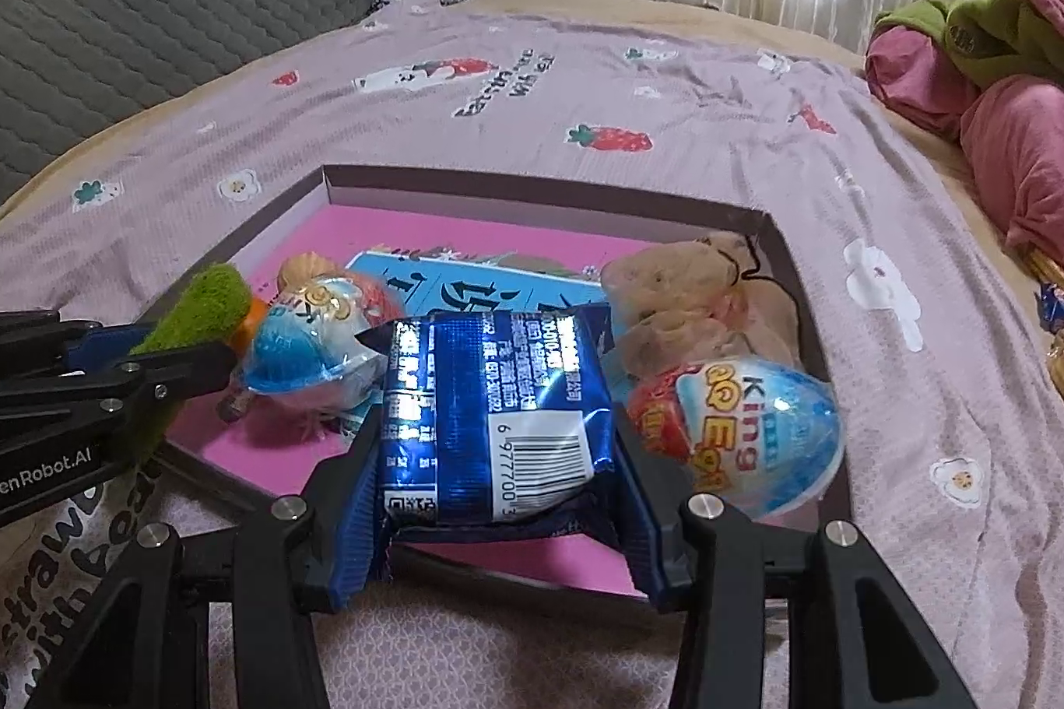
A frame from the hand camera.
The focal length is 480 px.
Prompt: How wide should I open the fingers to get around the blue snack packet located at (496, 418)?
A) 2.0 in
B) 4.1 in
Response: A

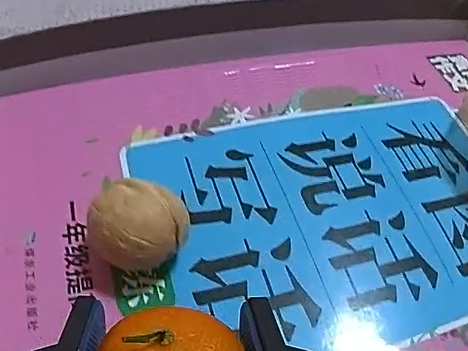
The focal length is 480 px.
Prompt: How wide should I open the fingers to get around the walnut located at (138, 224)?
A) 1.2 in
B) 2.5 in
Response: A

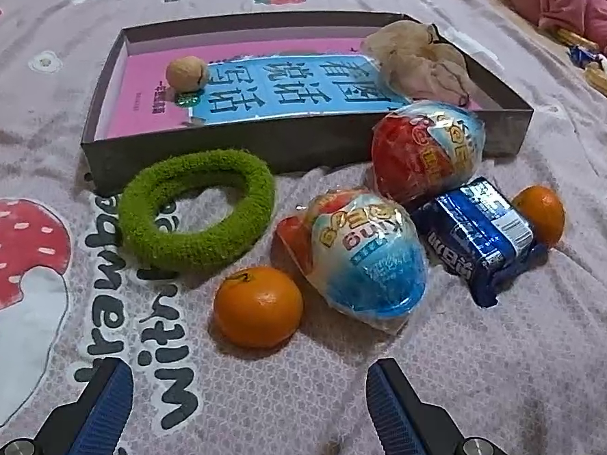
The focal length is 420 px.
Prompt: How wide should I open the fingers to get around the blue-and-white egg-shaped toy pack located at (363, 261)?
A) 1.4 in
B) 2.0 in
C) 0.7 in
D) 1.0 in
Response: B

